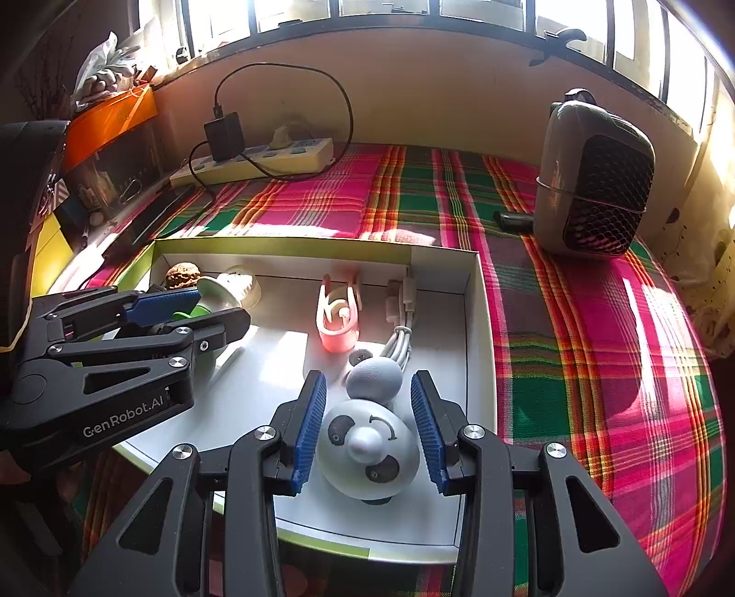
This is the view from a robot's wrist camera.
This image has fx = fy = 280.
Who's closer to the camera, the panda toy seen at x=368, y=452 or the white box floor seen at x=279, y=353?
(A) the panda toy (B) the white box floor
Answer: (A)
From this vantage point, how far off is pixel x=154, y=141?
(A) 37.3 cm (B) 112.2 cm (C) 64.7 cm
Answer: (A)
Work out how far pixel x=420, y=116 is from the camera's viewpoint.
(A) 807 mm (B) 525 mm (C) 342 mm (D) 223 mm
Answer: (C)
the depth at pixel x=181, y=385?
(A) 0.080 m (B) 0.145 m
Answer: (A)
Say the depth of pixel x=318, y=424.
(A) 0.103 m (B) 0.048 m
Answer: (A)
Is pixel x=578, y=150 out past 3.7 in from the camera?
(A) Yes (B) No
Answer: (A)
